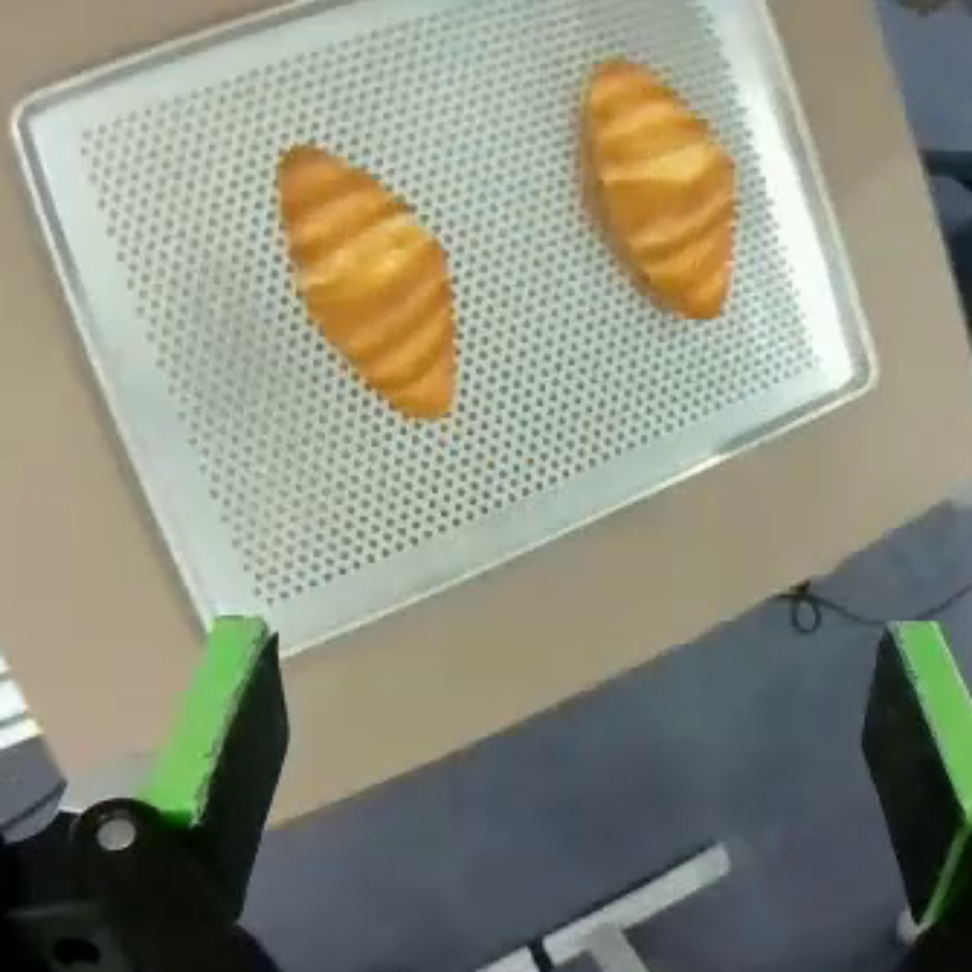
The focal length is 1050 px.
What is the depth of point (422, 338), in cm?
49.6
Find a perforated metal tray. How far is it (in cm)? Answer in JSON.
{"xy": [311, 509], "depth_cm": 51.9}
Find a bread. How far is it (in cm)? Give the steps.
Position in the image: (369, 262)
Edge pixels: (278, 172), (454, 373)
Apparent span = sqrt((454 - 278)^2 + (373 - 172)^2) = 267 px
Real span: about 13.0 cm
Distance = focal length * real span / apparent span = 1050 * 13.0 / 267 = 51.1 cm
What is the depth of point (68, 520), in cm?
48.0
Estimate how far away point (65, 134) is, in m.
0.467
